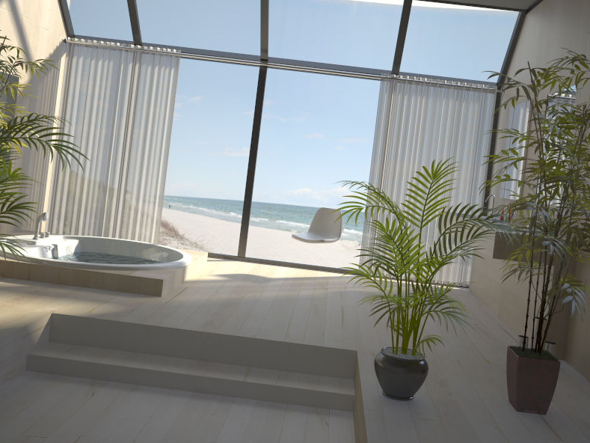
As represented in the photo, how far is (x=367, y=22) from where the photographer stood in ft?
55.0

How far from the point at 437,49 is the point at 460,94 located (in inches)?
411

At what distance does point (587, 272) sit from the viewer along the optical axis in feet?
13.2

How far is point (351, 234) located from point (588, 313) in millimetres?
13209

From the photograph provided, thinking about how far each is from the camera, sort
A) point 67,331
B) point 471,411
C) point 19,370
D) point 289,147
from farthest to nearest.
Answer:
point 289,147 → point 67,331 → point 19,370 → point 471,411

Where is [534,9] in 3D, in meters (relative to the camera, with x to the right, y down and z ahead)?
(2.15, -1.90, 5.76)

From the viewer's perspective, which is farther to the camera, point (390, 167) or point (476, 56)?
point (476, 56)

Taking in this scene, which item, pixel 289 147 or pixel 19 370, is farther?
pixel 289 147

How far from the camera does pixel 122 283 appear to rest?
4856 mm

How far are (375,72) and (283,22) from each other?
10757 millimetres

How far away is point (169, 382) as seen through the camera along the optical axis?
3766mm

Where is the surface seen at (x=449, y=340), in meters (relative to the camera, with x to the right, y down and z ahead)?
(1.04, 0.80, 4.48)

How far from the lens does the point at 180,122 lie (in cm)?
1663

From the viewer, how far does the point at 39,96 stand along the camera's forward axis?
6.47 m

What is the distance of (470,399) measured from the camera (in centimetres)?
329

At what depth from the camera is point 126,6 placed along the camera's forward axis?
15730 millimetres

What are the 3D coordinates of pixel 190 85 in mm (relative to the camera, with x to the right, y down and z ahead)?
(-2641, -3424, 16602)

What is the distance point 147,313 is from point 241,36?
13533 millimetres

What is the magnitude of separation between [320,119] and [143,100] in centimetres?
1055

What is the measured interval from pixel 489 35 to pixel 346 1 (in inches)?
147

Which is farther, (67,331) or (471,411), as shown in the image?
(67,331)

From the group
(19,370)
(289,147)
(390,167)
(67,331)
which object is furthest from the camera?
(289,147)

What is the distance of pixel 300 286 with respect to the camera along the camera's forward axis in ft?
19.4
